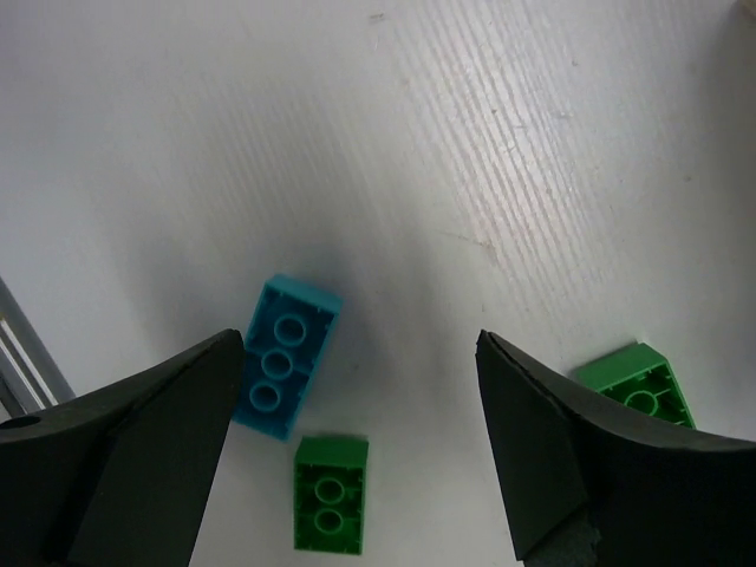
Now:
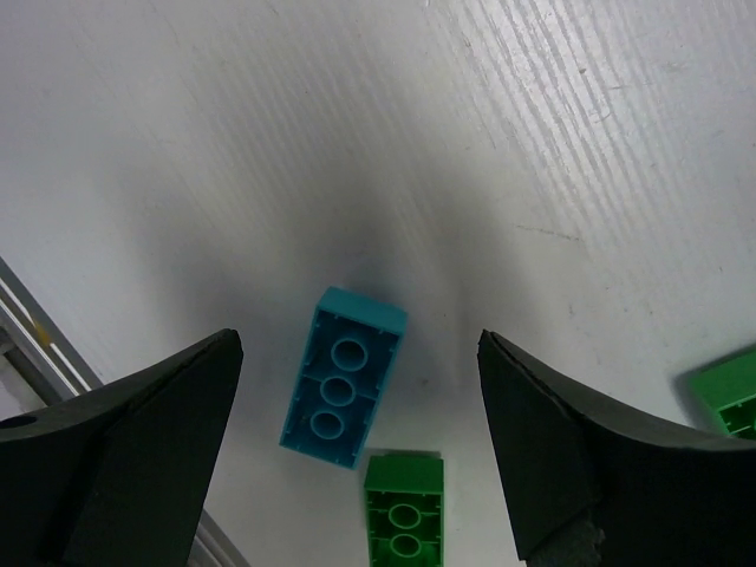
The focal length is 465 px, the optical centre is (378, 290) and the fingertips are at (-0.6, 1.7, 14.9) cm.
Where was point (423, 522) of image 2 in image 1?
[346, 497]
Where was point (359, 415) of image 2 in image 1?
[294, 389]
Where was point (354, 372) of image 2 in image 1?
[292, 347]
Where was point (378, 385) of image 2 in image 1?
[313, 360]
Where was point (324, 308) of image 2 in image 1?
[271, 286]
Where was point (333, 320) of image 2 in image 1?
[278, 298]
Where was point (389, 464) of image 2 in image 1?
[319, 442]
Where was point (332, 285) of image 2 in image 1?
[279, 271]
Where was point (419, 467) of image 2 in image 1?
[347, 444]
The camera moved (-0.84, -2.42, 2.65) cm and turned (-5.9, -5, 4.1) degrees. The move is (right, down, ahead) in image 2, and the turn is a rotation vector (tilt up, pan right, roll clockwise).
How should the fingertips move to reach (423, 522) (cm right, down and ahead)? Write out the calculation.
Same point in image 1: (346, 497)
Lens distortion: small
Without the rotation = (346, 497) rotated by (5.9, 5, -4.1) degrees = (400, 442)
Disparity in y = 442 - 522 = -80 px
Pixels from centre = 442 - 290 = 152 px
Depth = (focal length · move down - pixels from centre · move ahead) / disparity = (465 · (-2.42) - 152 · 2.65) / (-80) = (-1125.3 - 402.8) / (-80) = -1528.1 / (-80) = 19.1 cm
Right of the camera = (x - centre x) · depth / focal length = (423 - 378) · 19.1 / 465 = 1.8 cm
Down from the camera = (y - centre y) · depth / focal length = (522 - 290) · 19.1 / 465 = 9.5 cm
From the fingertips = (right, down, depth) - fingertips = (1.8, 9.5, 19.1) - (-0.6, 1.7, 14.9) = (2.4, 7.8, 4.2) cm
Would the fingertips close on that exact spot? no
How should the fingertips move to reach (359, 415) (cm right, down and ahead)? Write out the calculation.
Same point in image 1: (294, 389)
Lens distortion: small
Without the rotation = (294, 389) rotated by (5.9, 5, -4.1) degrees = (342, 343)
Disparity in y = 343 - 415 = -72 px
Pixels from centre = 343 - 290 = 53 px
Depth = (focal length · move down - pixels from centre · move ahead) / disparity = (465 · (-2.42) - 53 · 2.65) / (-72) = (-1125.3 - 140.45) / (-72) = -1265.75 / (-72) = 17.6 cm
Right of the camera = (x - centre x) · depth / focal length = (359 - 378) · 17.6 / 465 = -0.7 cm
Down from the camera = (y - centre y) · depth / focal length = (415 - 290) · 17.6 / 465 = 4.7 cm
From the fingertips = (right, down, depth) - fingertips = (-0.7, 4.7, 17.6) - (-0.6, 1.7, 14.9) = (-0.1, 3.0, 2.7) cm
Would the fingertips close on that exact spot? no
